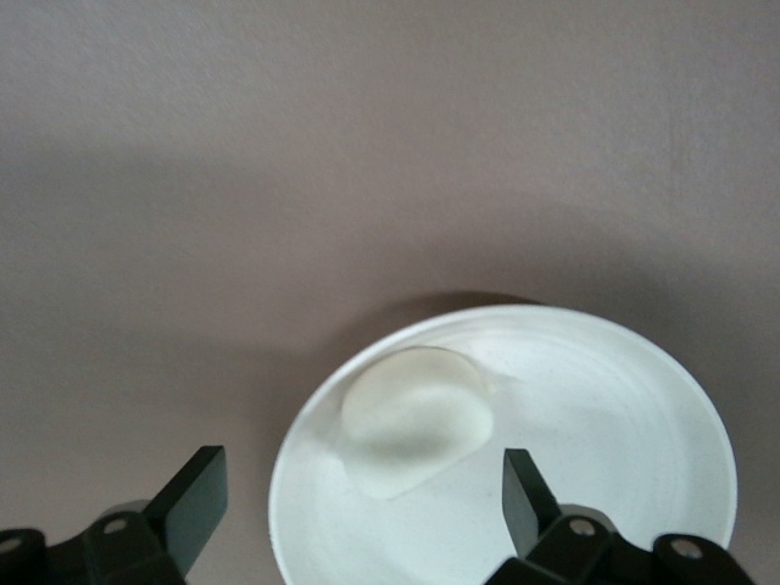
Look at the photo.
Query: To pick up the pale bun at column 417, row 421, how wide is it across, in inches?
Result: It measures about 3in.
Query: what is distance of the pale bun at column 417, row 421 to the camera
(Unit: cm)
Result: The depth is 20cm.
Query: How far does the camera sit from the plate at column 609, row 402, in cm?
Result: Looks like 21cm.
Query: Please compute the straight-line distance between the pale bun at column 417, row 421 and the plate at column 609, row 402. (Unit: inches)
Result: 3in or so.
